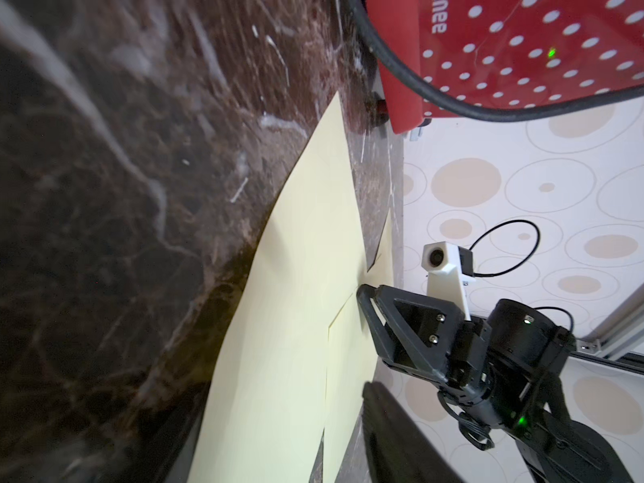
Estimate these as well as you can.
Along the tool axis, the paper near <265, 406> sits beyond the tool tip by 2.5 centimeters.
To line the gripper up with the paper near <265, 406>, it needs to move 1.1 centimeters to the left.
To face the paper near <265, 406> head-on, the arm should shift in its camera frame down.
